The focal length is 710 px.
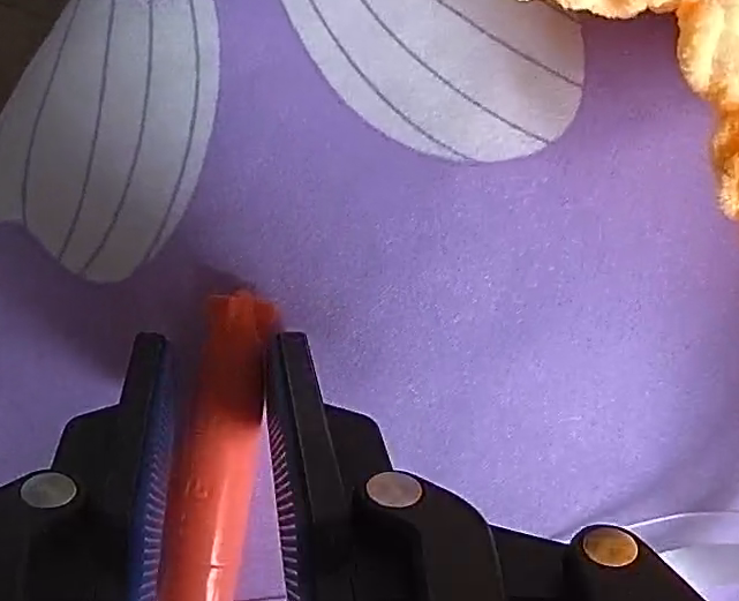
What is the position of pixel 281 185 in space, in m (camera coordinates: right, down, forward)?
(-0.016, -0.022, 0.132)

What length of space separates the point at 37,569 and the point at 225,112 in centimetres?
9.3

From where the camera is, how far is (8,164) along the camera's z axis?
132 mm

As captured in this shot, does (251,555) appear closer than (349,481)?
No

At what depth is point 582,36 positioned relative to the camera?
0.435 ft

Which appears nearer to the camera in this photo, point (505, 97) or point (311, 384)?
point (311, 384)

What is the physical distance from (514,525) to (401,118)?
81 mm

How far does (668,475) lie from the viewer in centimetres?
13.0

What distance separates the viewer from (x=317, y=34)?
5.25 inches

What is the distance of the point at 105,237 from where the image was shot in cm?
13.2

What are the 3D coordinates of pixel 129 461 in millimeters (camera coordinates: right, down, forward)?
(-30, 22, 87)

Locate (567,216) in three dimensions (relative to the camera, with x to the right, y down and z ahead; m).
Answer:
(0.038, -0.015, 0.132)

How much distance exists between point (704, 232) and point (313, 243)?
0.08 meters

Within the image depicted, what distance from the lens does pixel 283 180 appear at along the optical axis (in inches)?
5.21

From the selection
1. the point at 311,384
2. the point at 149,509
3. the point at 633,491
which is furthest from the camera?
the point at 633,491

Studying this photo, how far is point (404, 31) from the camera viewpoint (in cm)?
13.3

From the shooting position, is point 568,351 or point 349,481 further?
point 568,351

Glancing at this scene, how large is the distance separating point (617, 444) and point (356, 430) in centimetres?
5.8

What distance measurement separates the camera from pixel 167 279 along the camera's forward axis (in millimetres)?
132

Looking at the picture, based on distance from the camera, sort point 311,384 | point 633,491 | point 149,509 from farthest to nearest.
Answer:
point 633,491 > point 311,384 > point 149,509

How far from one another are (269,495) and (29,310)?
6.0 cm

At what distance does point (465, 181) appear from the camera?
0.13 m

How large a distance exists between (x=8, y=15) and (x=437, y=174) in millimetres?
732
